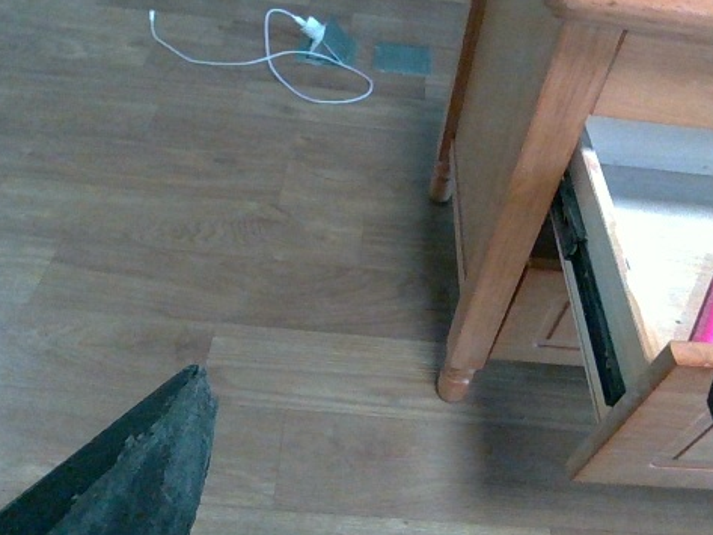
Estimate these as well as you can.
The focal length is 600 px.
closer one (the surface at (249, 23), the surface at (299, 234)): surface at (299, 234)
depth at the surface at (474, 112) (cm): 69.9
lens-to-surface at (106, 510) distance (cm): 7.0
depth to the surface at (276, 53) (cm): 122.6
